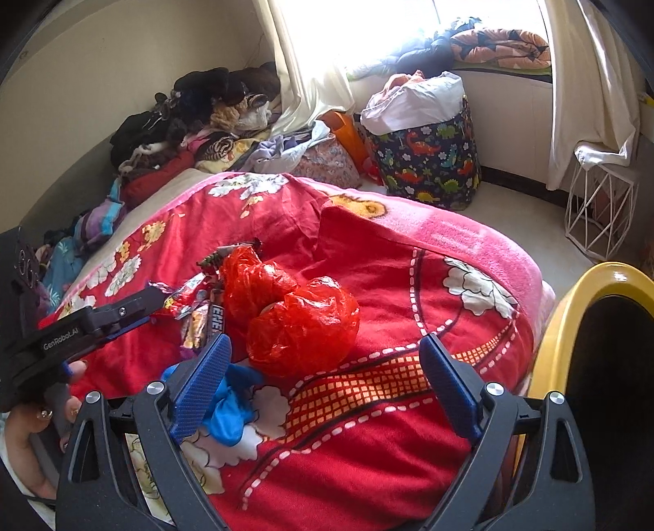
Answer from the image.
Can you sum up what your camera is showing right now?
A gripper is open over a bed with a red floral cover, where some crinkled plastic bags and wrappers lie, with a heap of clothes and a bright window behind.
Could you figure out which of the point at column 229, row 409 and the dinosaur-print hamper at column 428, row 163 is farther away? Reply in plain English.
I'd go with the dinosaur-print hamper.
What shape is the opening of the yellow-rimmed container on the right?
Rounded, like a circle or oval
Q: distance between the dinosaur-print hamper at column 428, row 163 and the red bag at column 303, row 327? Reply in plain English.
Straight line: 104.1 centimeters.
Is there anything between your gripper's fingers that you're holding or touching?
No, nothing is being held
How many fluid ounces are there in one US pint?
16 fluid ounces
